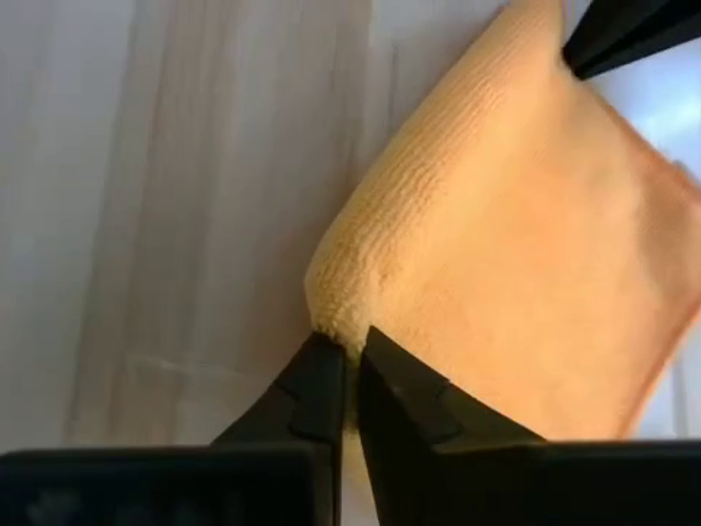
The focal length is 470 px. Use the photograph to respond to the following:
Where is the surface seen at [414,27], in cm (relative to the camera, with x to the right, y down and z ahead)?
(2.2, -8.3, 16.9)

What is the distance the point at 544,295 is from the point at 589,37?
0.11 metres

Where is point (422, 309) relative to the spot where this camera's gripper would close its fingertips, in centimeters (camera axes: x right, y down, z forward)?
(2.1, -0.4, 4.0)

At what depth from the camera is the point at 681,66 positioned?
0.27 m

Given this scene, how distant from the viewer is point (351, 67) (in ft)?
0.50

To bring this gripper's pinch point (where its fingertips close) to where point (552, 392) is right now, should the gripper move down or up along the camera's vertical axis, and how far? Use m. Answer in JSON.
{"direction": "down", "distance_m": 0.028}

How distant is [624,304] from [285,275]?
15.4cm

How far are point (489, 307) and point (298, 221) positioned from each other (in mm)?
75

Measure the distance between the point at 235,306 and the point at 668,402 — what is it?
20.2cm

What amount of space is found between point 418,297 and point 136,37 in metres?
0.11

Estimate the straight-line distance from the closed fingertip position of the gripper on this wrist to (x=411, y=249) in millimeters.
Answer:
39

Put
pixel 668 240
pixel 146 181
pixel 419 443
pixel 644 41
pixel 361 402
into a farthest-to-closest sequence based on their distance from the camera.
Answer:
pixel 668 240 > pixel 644 41 > pixel 146 181 > pixel 361 402 > pixel 419 443

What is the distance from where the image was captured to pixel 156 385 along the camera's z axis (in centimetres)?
10.8

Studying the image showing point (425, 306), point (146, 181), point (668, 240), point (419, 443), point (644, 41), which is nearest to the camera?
point (419, 443)

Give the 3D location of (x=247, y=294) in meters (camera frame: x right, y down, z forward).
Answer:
(-0.027, 0.008, 0.123)

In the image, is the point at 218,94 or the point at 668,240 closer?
the point at 218,94

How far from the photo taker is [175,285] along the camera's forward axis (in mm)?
113

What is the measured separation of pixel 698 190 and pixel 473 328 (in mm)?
167

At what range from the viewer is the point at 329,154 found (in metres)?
0.14

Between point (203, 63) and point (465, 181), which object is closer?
point (203, 63)

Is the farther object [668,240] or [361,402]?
[668,240]

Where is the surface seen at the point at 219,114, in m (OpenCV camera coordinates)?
(-0.035, -0.040, 0.126)

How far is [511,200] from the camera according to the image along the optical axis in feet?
0.58

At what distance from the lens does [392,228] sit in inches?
5.06

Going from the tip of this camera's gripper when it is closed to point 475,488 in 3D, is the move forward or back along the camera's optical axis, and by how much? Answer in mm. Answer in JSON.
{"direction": "back", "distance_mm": 60}

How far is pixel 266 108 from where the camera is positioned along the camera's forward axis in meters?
0.13

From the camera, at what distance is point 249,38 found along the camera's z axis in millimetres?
133
